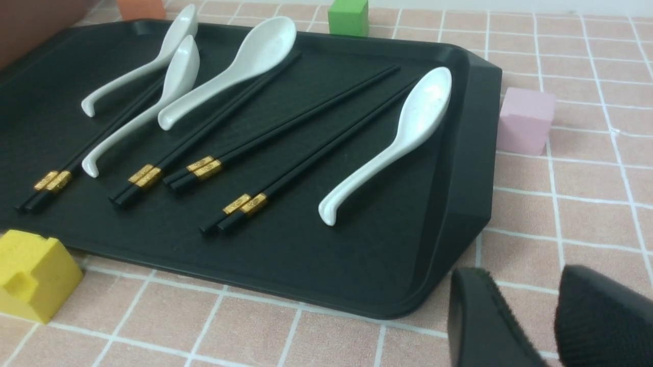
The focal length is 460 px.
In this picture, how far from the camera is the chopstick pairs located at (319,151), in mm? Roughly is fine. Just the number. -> 352
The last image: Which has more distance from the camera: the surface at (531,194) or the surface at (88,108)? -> surface at (88,108)
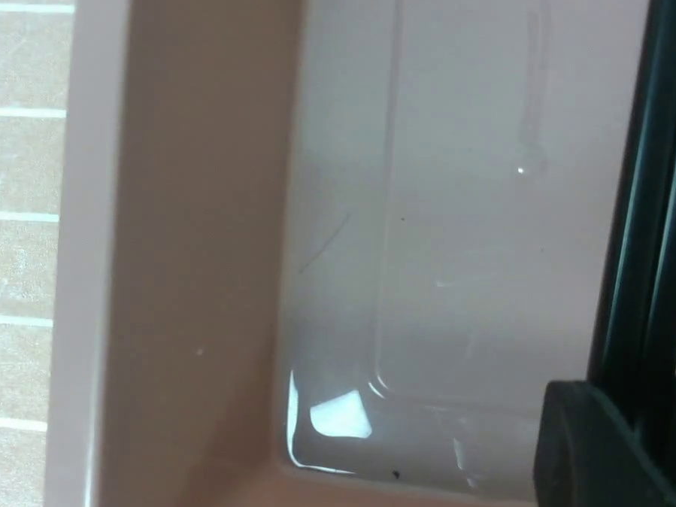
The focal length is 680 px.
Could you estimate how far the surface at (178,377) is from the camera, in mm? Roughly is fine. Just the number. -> 187
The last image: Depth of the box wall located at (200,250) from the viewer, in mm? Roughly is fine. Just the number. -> 193
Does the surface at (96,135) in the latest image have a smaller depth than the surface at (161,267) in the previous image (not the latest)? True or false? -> True
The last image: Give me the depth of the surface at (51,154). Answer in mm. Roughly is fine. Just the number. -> 268
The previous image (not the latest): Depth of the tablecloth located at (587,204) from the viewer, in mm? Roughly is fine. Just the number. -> 302
